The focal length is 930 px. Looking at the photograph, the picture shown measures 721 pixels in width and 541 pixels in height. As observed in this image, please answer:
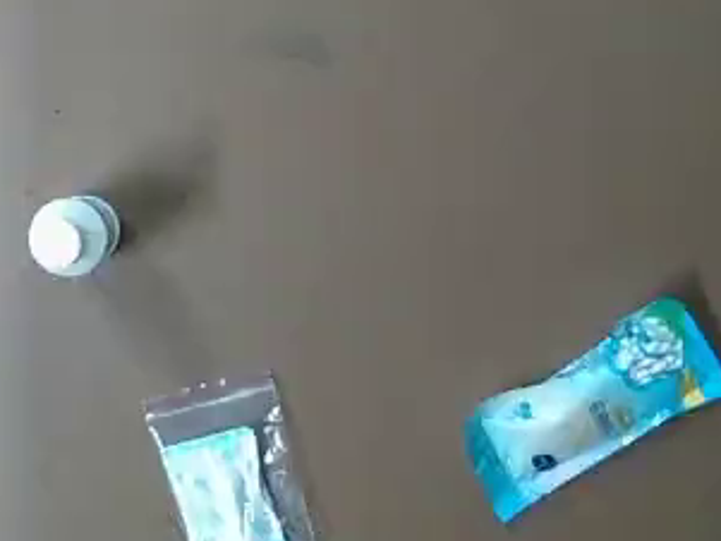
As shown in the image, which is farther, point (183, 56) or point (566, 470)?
point (566, 470)

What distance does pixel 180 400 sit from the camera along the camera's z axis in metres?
0.61

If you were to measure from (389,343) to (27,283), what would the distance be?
0.24 m

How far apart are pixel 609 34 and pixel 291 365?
0.29 meters

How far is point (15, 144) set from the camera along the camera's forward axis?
0.57 m

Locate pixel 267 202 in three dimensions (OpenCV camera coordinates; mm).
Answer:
(-61, -44, 597)

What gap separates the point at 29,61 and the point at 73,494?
28.9 centimetres

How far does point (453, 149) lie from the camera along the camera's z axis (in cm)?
60.7

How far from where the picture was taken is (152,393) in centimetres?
60.4

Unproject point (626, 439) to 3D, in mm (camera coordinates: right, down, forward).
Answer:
(171, 111, 634)

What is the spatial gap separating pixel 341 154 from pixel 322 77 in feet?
0.16

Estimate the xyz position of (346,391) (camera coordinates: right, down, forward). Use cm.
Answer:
(-1.1, 8.0, 61.8)

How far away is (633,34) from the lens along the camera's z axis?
612 millimetres

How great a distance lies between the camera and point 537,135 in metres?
0.61

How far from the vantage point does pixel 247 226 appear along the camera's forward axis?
1.961ft

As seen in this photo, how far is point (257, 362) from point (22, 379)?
15.7cm

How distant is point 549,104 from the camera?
61.1 centimetres

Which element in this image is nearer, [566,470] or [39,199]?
[39,199]

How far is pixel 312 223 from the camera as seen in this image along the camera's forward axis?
23.72 inches

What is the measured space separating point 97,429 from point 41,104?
217 millimetres

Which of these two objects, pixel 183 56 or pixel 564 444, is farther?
pixel 564 444
